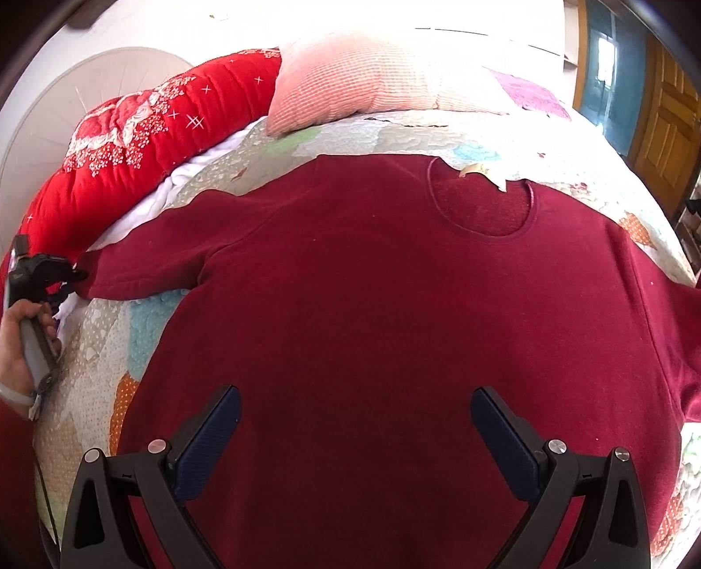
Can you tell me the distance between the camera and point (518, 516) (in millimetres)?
68

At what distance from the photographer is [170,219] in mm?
246

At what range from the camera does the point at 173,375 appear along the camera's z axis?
0.415ft

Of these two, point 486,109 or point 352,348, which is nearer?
point 352,348

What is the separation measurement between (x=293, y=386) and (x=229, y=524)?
0.267ft

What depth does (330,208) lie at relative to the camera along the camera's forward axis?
20.8 centimetres

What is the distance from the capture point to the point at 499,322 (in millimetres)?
133

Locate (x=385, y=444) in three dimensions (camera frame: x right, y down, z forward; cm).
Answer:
(1.5, 6.9, 10.3)

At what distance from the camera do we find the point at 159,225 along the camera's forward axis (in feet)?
0.836

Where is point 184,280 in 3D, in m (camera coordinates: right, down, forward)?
(-0.129, -0.006, 0.184)

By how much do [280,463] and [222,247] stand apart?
0.151m

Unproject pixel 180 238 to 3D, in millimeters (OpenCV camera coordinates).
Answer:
(-165, -49, 226)

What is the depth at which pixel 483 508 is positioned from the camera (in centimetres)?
7.6

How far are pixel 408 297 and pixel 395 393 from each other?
5.5cm

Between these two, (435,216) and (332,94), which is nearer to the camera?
(435,216)

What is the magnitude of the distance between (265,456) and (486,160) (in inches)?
12.89

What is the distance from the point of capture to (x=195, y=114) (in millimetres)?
371

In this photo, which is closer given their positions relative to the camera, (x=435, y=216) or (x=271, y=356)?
(x=271, y=356)

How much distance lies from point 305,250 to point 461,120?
340 mm

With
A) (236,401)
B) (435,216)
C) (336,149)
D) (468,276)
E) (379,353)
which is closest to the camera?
(236,401)

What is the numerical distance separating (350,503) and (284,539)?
3.7cm

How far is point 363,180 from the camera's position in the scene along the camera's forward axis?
228 mm

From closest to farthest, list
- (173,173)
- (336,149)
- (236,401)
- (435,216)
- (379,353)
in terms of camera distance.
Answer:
(236,401) < (379,353) < (435,216) < (336,149) < (173,173)
